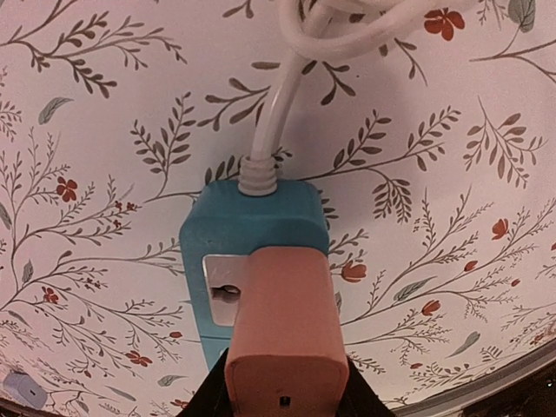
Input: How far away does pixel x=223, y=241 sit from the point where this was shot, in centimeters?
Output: ~9.2 centimeters
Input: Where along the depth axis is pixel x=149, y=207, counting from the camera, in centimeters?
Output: ~12.1 centimeters
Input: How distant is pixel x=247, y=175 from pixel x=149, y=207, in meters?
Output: ~0.052 meters
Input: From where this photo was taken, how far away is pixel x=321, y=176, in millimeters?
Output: ~114 millimeters
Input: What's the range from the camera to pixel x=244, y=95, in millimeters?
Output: ~102 millimeters
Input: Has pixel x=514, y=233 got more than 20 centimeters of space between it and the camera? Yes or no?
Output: no
